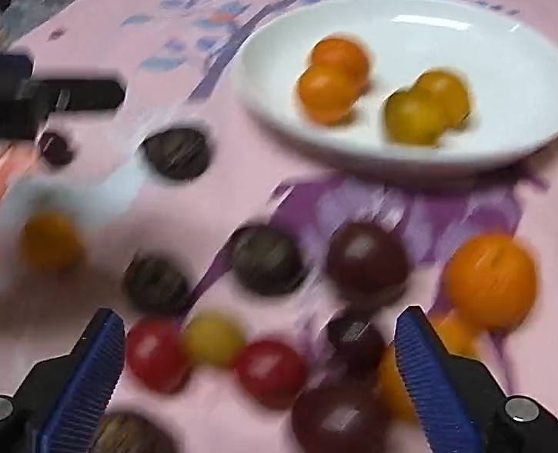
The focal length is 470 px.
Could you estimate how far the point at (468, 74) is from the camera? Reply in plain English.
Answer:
The estimated depth of the point at (468, 74) from the camera is 344 millimetres.
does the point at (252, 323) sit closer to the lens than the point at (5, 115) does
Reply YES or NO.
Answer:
NO.
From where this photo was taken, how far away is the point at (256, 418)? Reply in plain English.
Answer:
The point at (256, 418) lies at roughly 184 millimetres from the camera.
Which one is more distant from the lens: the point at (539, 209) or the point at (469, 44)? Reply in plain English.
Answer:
Comparing the point at (469, 44) and the point at (539, 209), the more distant object is the point at (469, 44).
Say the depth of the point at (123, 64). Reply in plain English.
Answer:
In camera coordinates, the point at (123, 64) has a depth of 431 millimetres.
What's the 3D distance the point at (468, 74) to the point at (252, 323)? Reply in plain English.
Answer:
From the point at (468, 74) to the point at (252, 323) it is 264 millimetres.
